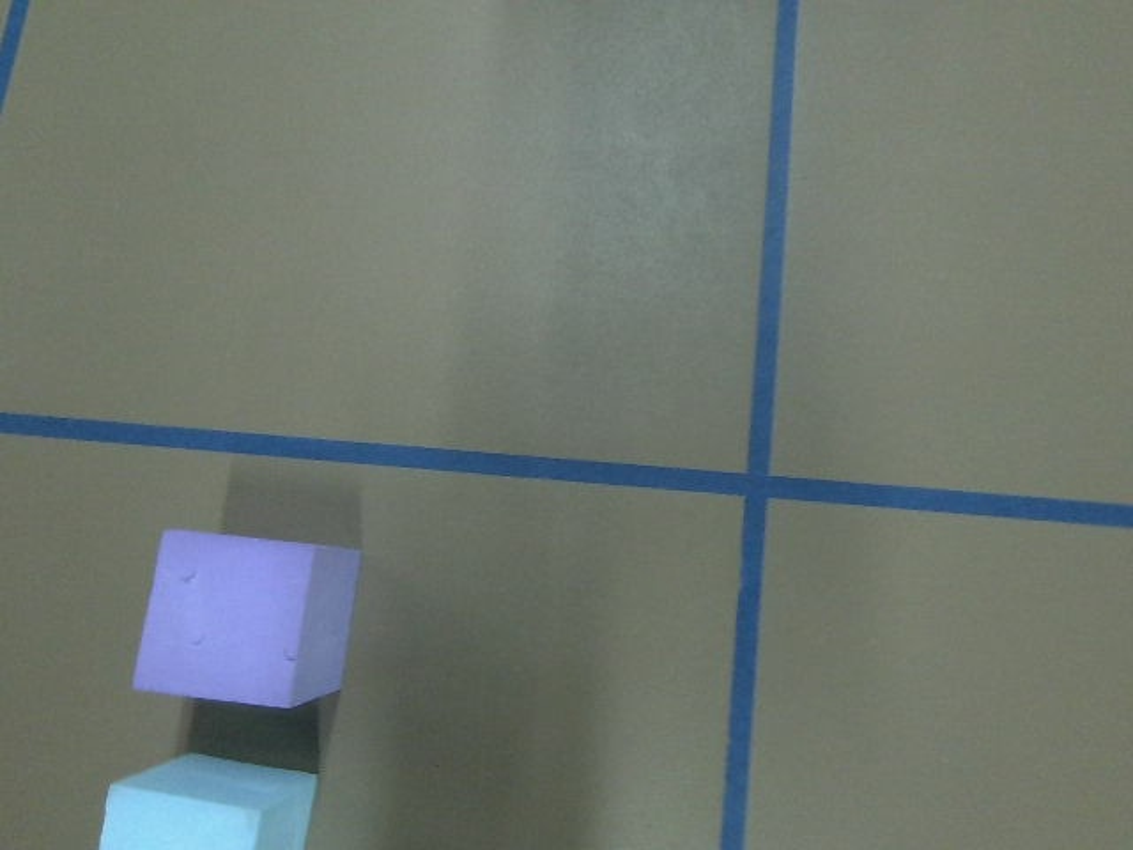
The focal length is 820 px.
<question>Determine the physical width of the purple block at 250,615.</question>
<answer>About 7.8 centimeters.</answer>
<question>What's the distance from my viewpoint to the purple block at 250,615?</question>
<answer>About 30.6 centimeters.</answer>
